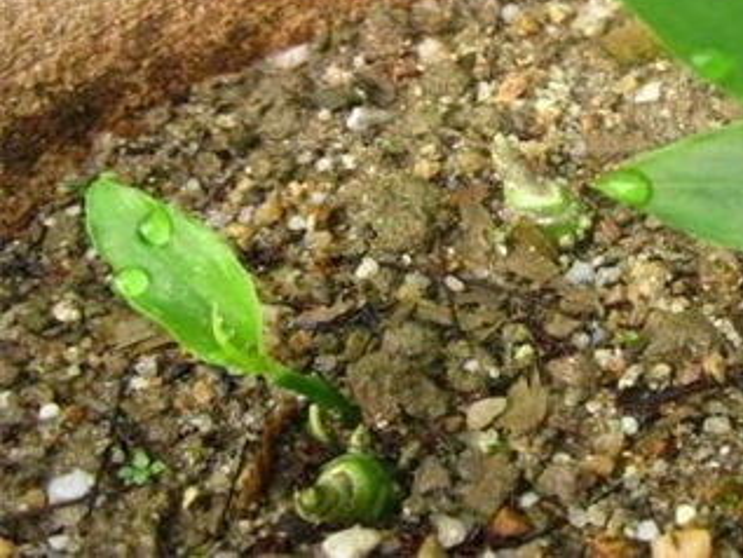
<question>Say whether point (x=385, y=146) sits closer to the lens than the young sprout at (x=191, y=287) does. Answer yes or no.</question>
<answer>no</answer>
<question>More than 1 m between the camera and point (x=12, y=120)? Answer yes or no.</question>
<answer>no</answer>
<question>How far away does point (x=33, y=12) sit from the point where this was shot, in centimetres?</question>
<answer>about 43.0 cm</answer>
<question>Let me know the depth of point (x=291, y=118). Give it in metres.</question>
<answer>about 0.453 m</answer>
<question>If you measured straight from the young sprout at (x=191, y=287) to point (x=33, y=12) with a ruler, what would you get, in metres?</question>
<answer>about 0.079 m</answer>
